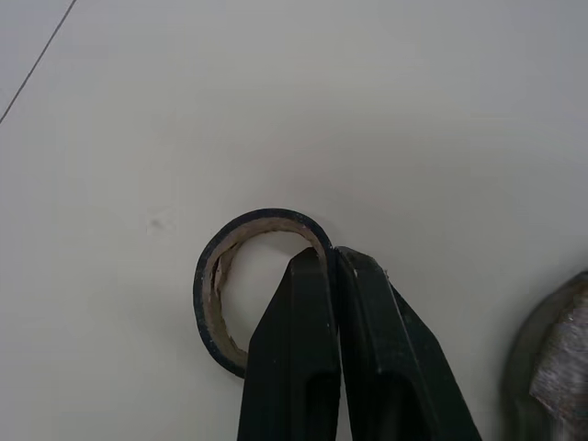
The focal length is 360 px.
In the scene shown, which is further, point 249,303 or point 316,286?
point 249,303

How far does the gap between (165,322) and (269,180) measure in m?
0.049

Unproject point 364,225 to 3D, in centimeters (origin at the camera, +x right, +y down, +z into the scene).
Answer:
(1.8, 0.1, 9.7)

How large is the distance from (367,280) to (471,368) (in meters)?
0.037

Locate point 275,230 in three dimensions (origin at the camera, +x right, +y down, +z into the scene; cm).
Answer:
(-0.6, 0.2, 10.2)

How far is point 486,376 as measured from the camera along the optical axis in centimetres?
8.4

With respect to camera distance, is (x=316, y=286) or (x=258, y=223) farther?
(x=258, y=223)

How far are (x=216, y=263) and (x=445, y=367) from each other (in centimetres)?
6.2

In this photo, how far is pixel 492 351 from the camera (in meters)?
0.085

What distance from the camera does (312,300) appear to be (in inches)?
2.75

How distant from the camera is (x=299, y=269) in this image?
8.3 cm

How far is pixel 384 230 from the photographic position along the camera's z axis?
96 millimetres

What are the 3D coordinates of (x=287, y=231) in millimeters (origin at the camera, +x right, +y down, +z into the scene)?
(-3, 3, 102)

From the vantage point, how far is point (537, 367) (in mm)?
79

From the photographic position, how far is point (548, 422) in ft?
0.245

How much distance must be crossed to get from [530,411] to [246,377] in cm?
6.5

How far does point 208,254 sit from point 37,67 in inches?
4.44

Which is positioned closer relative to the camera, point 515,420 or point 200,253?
point 515,420

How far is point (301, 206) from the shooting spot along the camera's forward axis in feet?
0.330

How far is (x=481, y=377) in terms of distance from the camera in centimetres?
8.4

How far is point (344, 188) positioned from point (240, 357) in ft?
0.172
